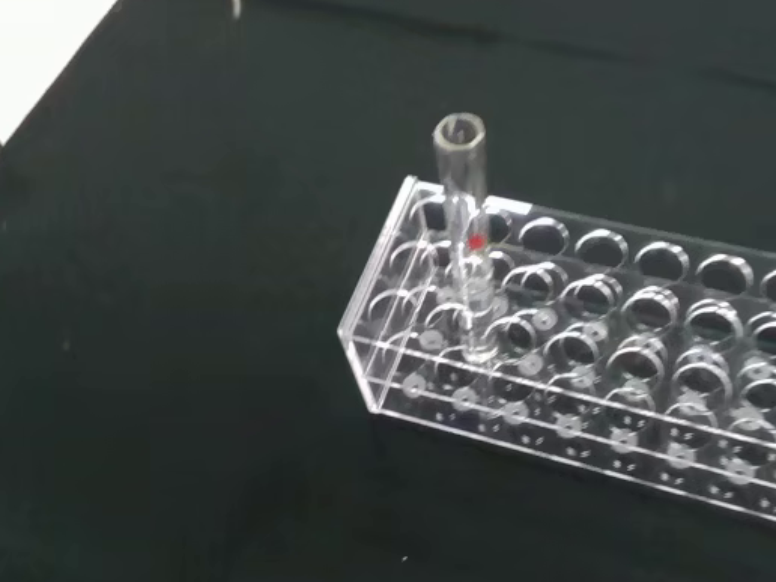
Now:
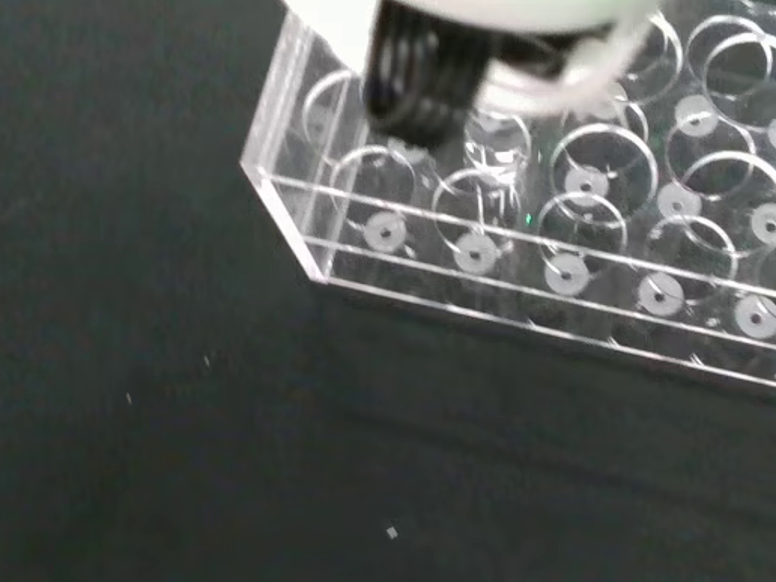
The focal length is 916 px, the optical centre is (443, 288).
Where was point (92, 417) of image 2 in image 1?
[247, 486]
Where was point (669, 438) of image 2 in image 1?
[571, 508]
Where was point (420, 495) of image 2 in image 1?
[424, 536]
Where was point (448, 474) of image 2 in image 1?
[441, 525]
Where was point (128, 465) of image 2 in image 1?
[265, 514]
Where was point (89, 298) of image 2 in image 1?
[247, 420]
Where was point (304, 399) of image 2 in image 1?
[362, 479]
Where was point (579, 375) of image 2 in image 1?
[521, 470]
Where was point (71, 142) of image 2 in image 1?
[241, 330]
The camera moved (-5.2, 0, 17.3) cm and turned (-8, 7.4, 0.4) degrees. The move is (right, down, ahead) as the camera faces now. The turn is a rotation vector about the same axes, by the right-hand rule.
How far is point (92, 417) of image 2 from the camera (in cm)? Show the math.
Match in image 1: (247, 486)
Lens distortion: small
With the camera's turn undone = (247, 486) rotated by (8, -7.4, -0.4) degrees = (125, 362)
Parallax in y = 362 - 417 = -55 px
Pixels from centre = 362 - 288 = 74 px
Depth = (focal length · move down - pixels from centre · move ahead) / parallax = (916 · 0 - 74 · 17.3) / (-55) = (0 - 1280.2) / (-55) = -1280.2 / (-55) = 23.3 cm
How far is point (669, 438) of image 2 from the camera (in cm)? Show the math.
Match in image 1: (571, 508)
Lens distortion: small
With the camera's turn undone = (571, 508) rotated by (8, -7.4, -0.4) degrees = (451, 374)
Parallax in x = 451 - 669 = -218 px
Pixels from centre = 451 - 443 = 8 px
Depth = (focal length · move right - pixels from centre · move ahead) / parallax = (916 · (-5.2) - 8 · 17.3) / (-218) = (-4763.2 - 138.4) / (-218) = -4901.6 / (-218) = 22.5 cm
